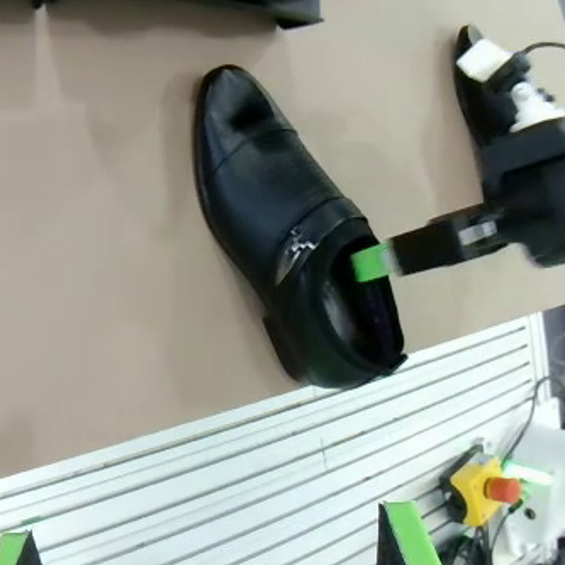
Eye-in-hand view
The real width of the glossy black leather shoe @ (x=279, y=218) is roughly 9.8 cm.
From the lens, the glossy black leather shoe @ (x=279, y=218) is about 44.2 cm away.
